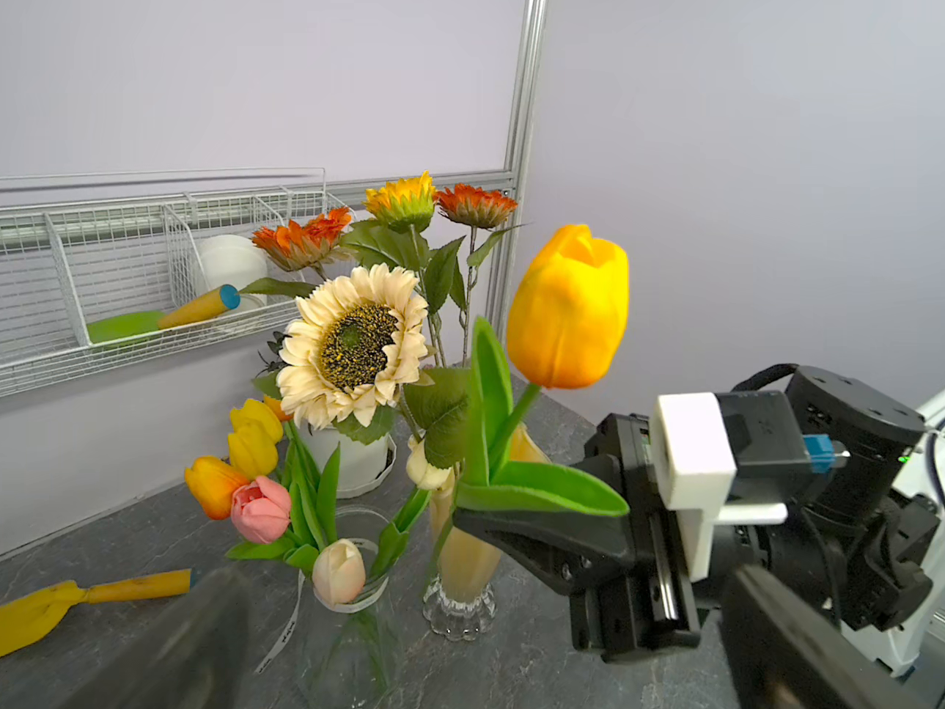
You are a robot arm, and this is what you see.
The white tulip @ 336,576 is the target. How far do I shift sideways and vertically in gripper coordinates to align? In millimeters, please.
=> 89 millimeters left / 194 millimeters down
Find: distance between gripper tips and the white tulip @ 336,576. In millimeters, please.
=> Approx. 260 millimeters
